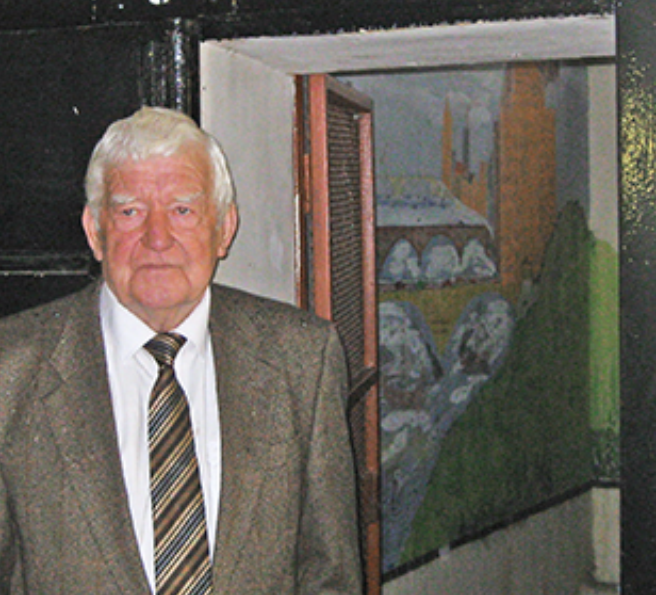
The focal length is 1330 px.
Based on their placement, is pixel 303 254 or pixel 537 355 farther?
pixel 537 355

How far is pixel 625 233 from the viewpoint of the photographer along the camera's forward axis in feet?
7.14

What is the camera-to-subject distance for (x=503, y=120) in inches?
250

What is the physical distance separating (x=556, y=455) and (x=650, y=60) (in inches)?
206

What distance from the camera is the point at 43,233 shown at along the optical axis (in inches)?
97.5

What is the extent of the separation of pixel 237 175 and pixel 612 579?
5756 millimetres

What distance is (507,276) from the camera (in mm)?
6329

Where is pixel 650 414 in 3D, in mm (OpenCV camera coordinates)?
(506, 185, 2161)

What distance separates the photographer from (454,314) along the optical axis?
18.8 ft

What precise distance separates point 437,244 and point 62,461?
379 cm

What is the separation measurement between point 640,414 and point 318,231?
1322mm

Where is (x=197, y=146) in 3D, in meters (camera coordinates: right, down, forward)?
(-0.20, -0.23, 2.03)

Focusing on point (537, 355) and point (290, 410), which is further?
point (537, 355)

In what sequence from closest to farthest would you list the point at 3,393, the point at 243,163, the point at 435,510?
the point at 3,393
the point at 243,163
the point at 435,510

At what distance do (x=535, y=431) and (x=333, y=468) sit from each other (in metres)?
4.84

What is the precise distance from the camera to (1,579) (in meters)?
1.98

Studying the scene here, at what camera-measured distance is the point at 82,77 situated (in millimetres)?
2440

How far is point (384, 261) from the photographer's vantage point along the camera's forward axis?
532 cm

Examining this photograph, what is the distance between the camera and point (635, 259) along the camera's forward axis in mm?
2178

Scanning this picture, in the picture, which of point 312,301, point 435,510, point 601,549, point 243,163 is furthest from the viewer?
point 601,549

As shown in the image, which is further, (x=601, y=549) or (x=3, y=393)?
(x=601, y=549)

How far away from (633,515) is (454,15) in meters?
0.87

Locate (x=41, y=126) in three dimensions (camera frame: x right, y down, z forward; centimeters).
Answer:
(-54, -32, 246)
